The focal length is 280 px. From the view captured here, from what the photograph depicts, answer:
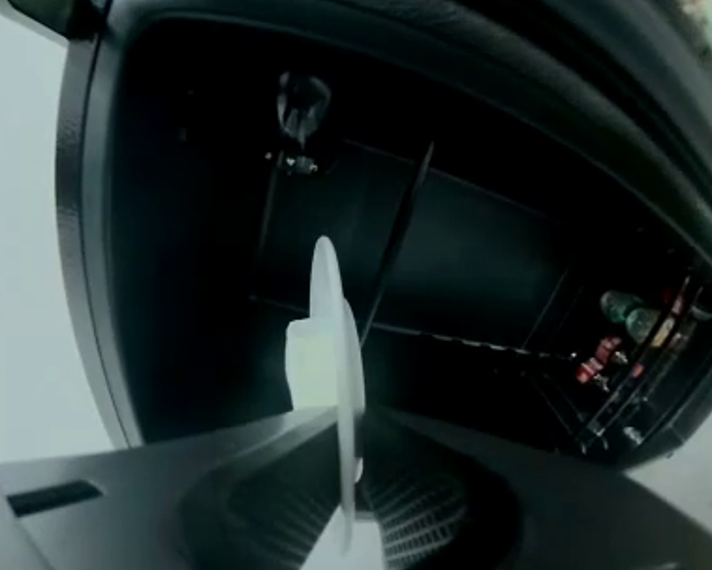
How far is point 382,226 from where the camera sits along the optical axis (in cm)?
39.0

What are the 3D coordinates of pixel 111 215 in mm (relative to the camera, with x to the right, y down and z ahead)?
(-114, -31, 107)

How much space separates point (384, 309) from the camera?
45.9 cm

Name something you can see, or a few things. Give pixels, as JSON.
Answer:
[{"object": "plate", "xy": [327, 343]}]

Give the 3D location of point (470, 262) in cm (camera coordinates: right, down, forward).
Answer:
(18.0, -3.5, 42.4)

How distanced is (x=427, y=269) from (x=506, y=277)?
141 mm

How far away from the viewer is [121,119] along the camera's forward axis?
0.297 ft

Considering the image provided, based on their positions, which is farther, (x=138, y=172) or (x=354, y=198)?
(x=354, y=198)

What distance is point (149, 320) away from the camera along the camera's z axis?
16.7 centimetres

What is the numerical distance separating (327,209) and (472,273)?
0.25 metres

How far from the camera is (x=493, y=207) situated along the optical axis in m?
0.38

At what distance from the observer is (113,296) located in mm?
123

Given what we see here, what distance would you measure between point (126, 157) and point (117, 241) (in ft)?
0.14

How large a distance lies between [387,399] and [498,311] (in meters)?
0.25

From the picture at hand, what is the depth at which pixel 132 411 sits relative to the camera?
0.510ft

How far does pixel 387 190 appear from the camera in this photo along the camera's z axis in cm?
36.8

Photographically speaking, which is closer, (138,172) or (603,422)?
(138,172)

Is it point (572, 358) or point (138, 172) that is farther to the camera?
point (572, 358)
